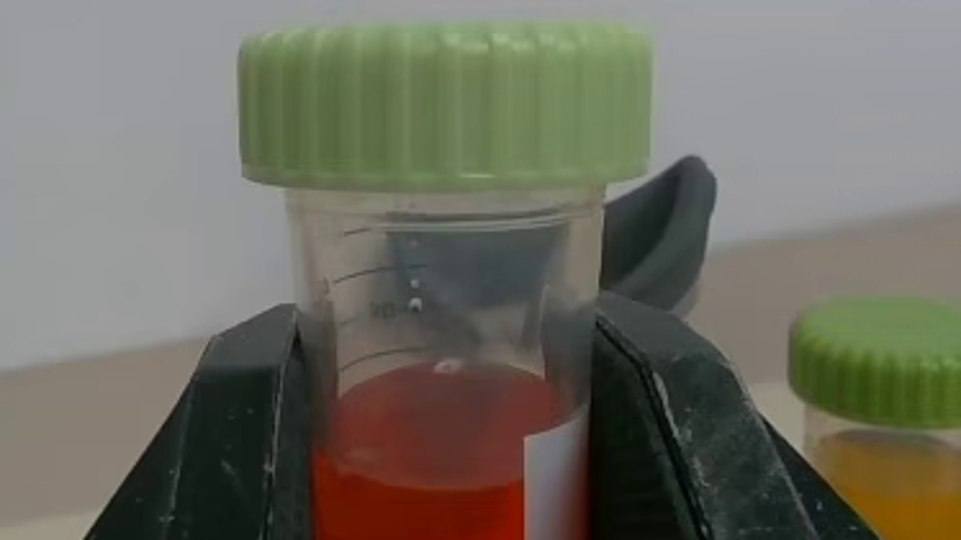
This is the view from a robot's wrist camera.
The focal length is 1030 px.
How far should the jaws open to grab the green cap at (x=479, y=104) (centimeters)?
1.1 centimeters, roughly.
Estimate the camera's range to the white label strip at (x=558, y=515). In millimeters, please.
81 millimeters.
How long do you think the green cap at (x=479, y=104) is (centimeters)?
It's 3.0 centimeters long.
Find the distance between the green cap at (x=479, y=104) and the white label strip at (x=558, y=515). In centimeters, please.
~3.4 centimeters
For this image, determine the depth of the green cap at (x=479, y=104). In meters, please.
Somewhere near 0.068 meters.
